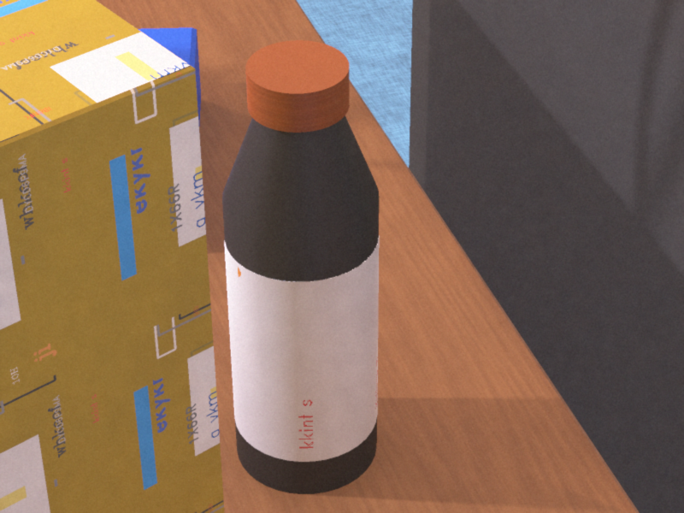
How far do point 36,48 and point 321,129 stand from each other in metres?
0.12

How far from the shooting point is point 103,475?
16.85 inches

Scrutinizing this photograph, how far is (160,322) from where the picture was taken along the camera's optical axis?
41.5cm

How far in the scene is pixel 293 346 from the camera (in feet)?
1.74

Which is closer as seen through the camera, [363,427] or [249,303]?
[249,303]

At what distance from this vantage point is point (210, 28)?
0.81m

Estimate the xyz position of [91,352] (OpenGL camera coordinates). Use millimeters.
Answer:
(-59, -23, -404)

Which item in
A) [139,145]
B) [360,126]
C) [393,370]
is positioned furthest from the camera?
[360,126]

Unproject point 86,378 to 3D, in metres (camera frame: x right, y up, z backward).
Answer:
(-0.061, -0.029, -0.407)

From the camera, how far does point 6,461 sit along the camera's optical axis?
1.323ft

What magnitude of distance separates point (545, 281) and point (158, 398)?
56.7 cm

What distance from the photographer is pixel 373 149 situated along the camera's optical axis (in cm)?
73.1

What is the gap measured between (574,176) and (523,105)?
2.61 inches

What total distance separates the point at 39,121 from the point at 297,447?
0.22 meters

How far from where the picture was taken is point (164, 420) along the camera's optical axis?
0.43 meters

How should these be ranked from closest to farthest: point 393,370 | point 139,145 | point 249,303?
point 139,145, point 249,303, point 393,370

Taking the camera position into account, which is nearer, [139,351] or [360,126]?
[139,351]

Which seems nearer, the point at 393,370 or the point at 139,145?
the point at 139,145

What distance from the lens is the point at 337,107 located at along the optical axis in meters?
0.49

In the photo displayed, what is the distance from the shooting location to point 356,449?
0.56 metres

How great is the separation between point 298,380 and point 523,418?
98 millimetres

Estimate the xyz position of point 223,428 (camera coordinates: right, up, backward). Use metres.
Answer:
(-0.041, -0.060, -0.593)

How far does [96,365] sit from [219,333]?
0.23 meters
